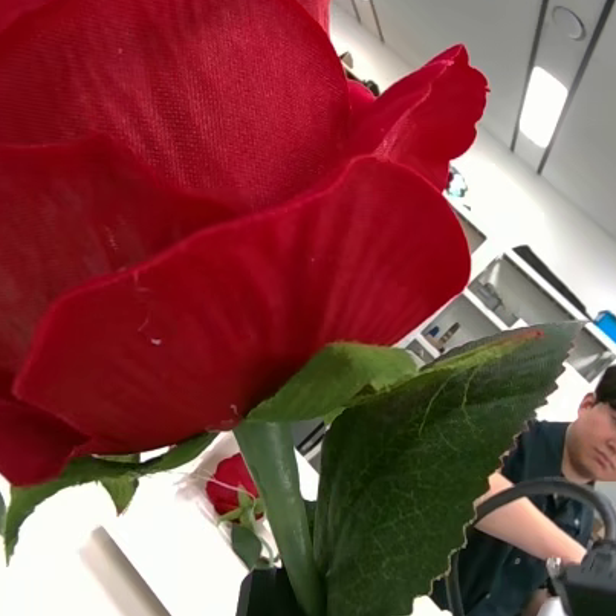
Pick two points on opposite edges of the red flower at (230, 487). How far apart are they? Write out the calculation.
Actual span ≈ 5.5 cm
Edges: (218, 464), (239, 505)
Apparent span = sqrt((239 - 218)^2 + (505 - 464)^2) = 46 px
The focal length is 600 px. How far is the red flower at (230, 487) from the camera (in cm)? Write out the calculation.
Distance from the camera = focal length * actual span / apparent span = 600 * 5.5 / 46 = 71.7 cm
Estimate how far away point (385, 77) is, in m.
5.738
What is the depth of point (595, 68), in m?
3.615
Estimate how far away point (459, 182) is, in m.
5.532
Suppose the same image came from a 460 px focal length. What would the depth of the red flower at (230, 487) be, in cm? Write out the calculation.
Distance from the camera = focal length * actual span / apparent span = 460 * 5.5 / 46 = 55.0 cm
